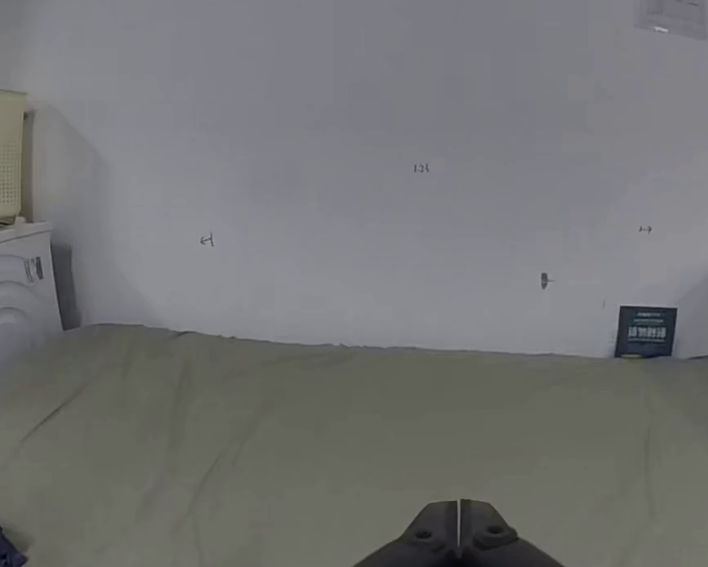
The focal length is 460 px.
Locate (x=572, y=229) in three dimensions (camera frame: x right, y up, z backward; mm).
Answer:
(566, 149, -1111)

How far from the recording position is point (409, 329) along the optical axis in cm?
127.3

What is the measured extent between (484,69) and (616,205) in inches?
19.84

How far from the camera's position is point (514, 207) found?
1.142 metres

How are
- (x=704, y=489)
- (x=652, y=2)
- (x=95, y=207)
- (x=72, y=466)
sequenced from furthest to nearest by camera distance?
(x=95, y=207) → (x=652, y=2) → (x=72, y=466) → (x=704, y=489)

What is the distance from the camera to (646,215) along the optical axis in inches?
41.29

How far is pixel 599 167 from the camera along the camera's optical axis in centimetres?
106.2

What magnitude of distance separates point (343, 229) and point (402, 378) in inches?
18.50

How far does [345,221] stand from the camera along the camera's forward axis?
126.6 cm

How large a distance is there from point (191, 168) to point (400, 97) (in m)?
0.660

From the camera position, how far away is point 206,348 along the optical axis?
1.197 meters

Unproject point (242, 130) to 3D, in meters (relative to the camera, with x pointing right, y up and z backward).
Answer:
(-0.337, 0.440, -1.296)

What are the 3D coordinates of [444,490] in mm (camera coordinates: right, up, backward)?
(118, -291, -597)

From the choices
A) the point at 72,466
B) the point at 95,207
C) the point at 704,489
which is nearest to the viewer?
the point at 704,489

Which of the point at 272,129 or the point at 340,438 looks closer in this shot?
the point at 340,438

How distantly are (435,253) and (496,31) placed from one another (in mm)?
623

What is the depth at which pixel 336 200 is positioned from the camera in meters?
1.262

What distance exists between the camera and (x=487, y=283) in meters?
1.197

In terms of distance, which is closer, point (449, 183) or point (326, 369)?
point (326, 369)

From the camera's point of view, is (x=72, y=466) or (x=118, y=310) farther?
(x=118, y=310)

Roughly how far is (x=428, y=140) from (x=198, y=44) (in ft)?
2.575

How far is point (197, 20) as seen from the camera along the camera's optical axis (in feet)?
4.177

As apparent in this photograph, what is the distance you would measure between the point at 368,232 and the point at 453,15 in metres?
0.634
